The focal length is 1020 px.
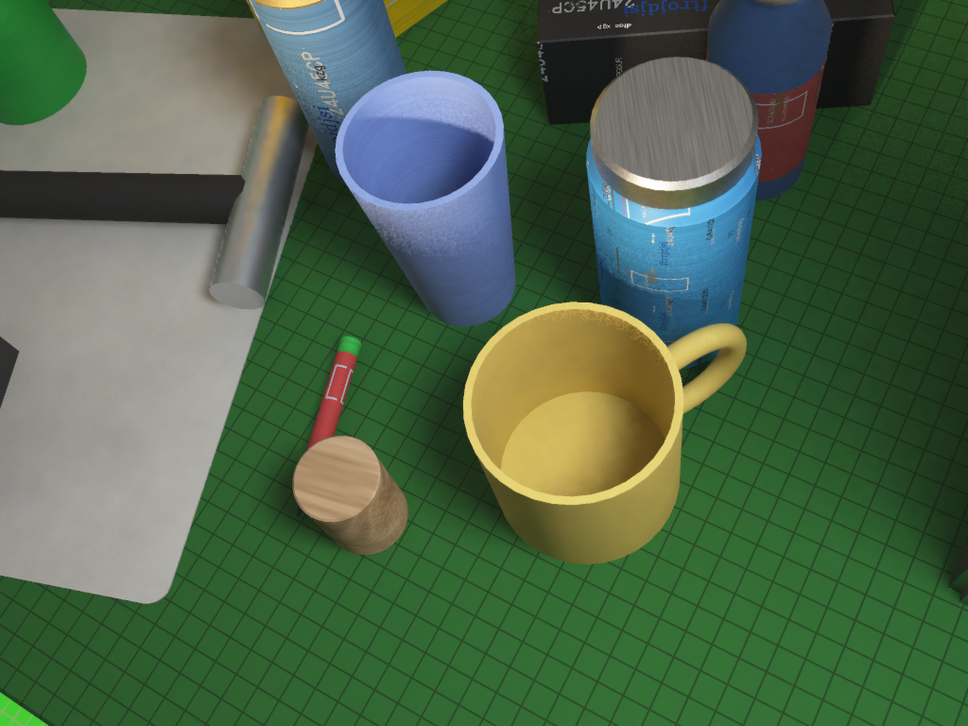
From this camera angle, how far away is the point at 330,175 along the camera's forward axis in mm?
531

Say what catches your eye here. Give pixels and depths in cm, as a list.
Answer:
- hammer (189, 200): 50.7 cm
- mug (588, 424): 44.5 cm

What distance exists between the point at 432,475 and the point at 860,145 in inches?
10.16

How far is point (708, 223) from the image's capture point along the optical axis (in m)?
0.35

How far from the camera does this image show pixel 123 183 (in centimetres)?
51.5

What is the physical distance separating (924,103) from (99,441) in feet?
1.40

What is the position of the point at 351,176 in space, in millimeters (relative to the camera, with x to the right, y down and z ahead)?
(-51, -72, 392)

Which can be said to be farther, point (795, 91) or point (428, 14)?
point (428, 14)

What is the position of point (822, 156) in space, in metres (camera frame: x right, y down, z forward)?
(0.162, -0.099, 0.489)

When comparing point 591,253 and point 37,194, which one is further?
point 37,194

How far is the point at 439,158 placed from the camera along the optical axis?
0.44 meters

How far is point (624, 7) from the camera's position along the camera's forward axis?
18.47 inches

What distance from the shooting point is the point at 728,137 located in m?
0.33

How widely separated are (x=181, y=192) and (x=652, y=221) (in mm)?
266

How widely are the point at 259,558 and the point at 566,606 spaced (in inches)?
5.35

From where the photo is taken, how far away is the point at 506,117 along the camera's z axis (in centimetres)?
52.9

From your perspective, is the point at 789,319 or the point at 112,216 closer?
the point at 789,319

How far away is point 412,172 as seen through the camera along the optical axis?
17.50 inches
